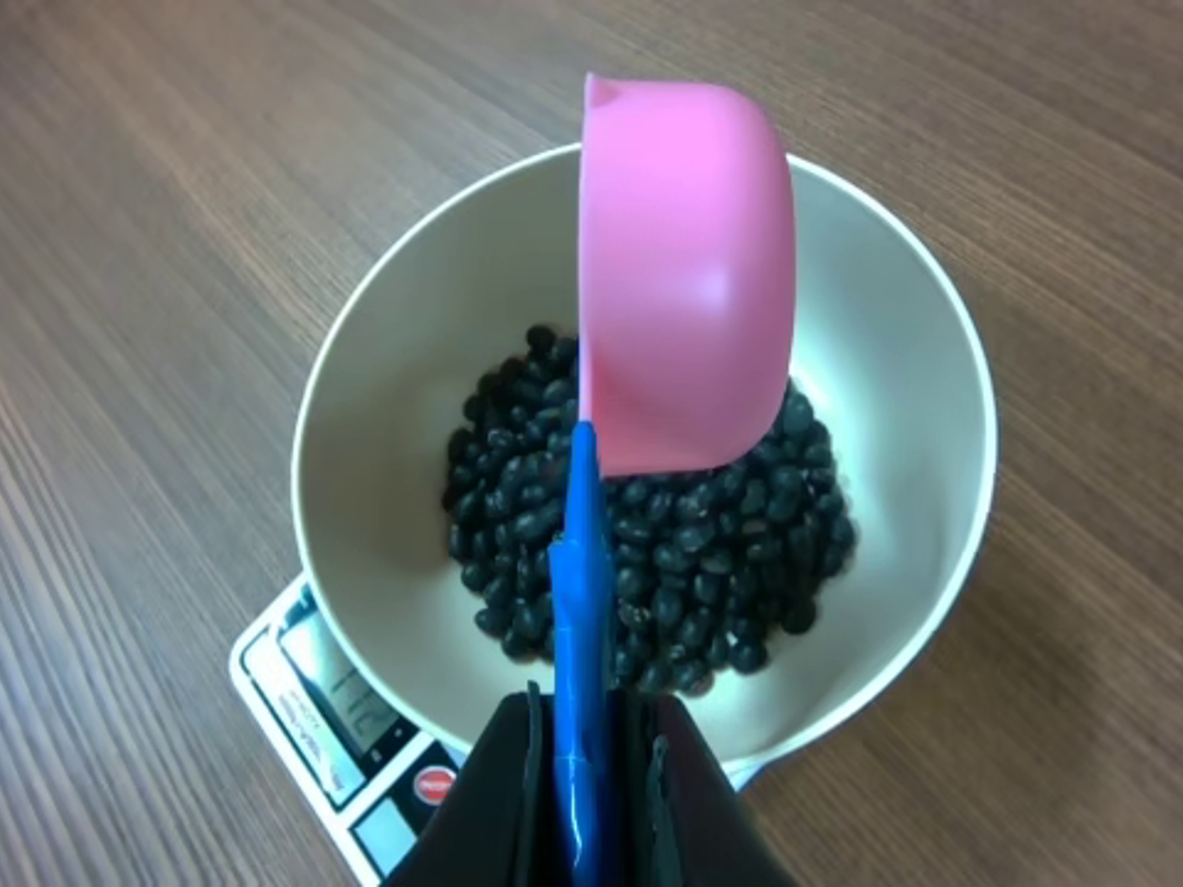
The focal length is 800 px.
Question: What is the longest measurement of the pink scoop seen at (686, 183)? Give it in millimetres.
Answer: 65 millimetres.

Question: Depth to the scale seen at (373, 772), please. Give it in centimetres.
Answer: 25.4 centimetres.

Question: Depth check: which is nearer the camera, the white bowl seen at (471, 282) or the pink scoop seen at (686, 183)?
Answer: The pink scoop.

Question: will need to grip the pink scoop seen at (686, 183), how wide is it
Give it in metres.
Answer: 0.035 metres.

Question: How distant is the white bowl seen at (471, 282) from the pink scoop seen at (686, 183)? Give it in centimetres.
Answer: 12.9 centimetres.

